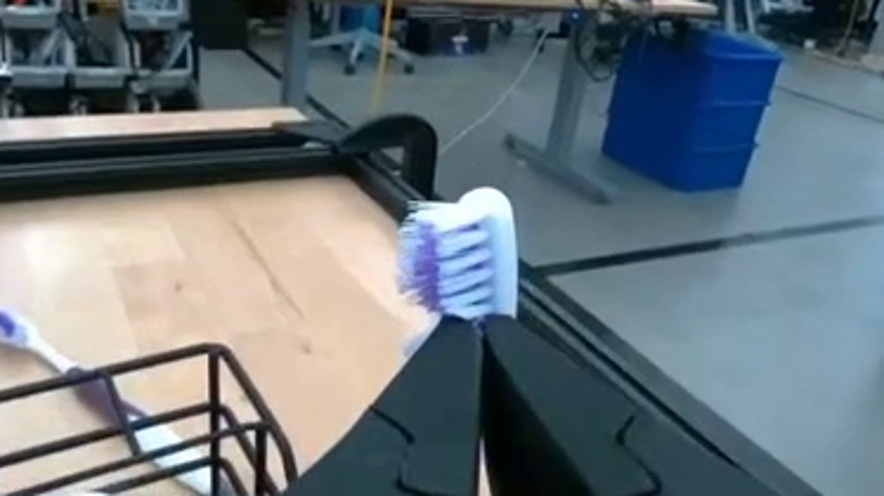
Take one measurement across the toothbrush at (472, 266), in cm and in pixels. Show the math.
Physical size ≈ 1.7 cm
Edges: (401, 275), (516, 262)
Size in pixels = √((516 - 401)² + (275 - 262)²) = 116 px
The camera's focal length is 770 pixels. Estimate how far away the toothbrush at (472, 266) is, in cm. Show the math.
Distance from the camera = focal length · physical size / size in pixels = 770 · 1.7 / 116 = 11.3 cm
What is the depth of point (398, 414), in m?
0.073
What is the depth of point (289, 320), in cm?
43.9
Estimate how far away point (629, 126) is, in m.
3.296
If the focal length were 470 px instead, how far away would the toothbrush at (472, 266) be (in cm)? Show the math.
Distance from the camera = focal length · physical size / size in pixels = 470 · 1.7 / 116 = 6.9 cm
